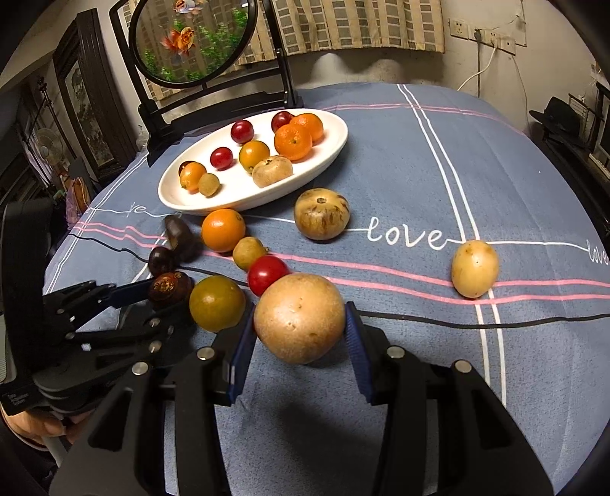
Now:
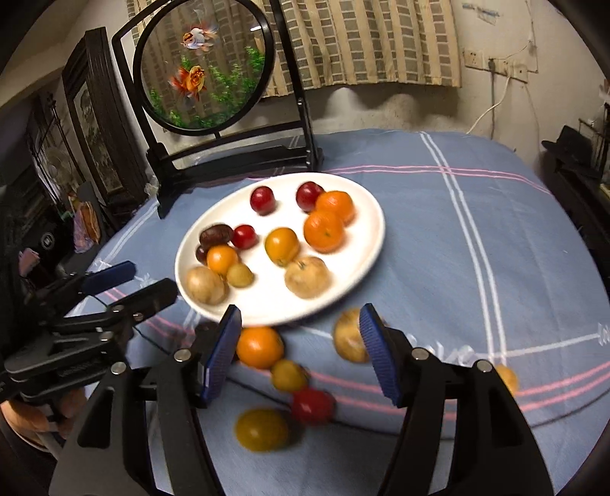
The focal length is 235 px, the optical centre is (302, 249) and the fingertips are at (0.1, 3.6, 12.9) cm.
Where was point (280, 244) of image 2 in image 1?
[252, 154]
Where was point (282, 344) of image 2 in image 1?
[244, 227]
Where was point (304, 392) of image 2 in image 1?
[261, 259]
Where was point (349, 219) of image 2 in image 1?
[318, 138]
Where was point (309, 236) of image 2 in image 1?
[278, 144]
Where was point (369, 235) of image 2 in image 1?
[334, 143]
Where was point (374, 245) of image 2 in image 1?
[337, 146]
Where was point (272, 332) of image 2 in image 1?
[235, 212]
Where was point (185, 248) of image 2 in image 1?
[168, 173]
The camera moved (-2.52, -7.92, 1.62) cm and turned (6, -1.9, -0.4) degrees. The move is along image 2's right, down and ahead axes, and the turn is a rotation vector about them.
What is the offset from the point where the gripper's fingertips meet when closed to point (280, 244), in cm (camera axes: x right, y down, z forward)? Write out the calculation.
Same point in image 1: (252, 154)
Lens distortion: too large to triangulate
Estimated depth: about 24.4 cm
Right of the camera = (x - centre x) * depth / focal length = (280 - 302) * 24.4 / 235 = -2.3 cm
Down from the camera = (y - centre y) * depth / focal length = (244 - 249) * 24.4 / 235 = -0.5 cm
From the fingertips = (right, down, depth) - fingertips = (-2.3, -0.5, 24.4) - (0.1, 3.6, 12.9) = (-2.4, -4.1, 11.5) cm
Between the fingers? no
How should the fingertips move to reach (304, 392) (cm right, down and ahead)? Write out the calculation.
Same point in image 1: (261, 259)
Lens distortion: too large to triangulate
Estimated depth: about 14.5 cm
Right of the camera: about 0.2 cm
Down from the camera: about 10.2 cm
From the fingertips = (right, down, depth) - fingertips = (0.2, 10.2, 14.5) - (0.1, 3.6, 12.9) = (0.1, 6.6, 1.6) cm
Between the fingers? no
